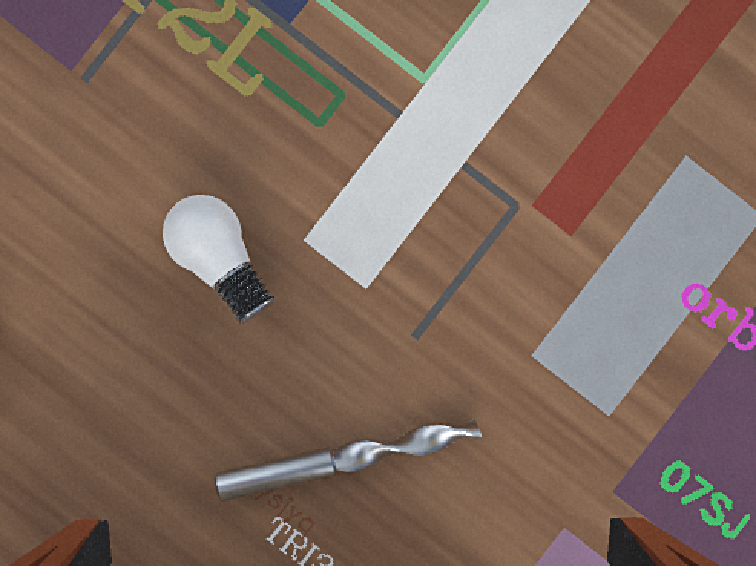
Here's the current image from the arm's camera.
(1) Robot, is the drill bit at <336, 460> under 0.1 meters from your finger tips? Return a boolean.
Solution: True
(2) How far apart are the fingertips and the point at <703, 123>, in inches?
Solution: 6.0 inches.
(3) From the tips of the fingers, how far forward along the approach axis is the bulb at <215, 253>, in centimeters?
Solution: 6.6 centimeters.
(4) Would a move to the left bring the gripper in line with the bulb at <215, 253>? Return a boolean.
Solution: True
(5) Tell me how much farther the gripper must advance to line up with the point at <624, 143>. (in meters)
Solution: 0.091 meters.
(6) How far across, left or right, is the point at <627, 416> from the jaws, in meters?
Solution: Right by 0.075 meters.
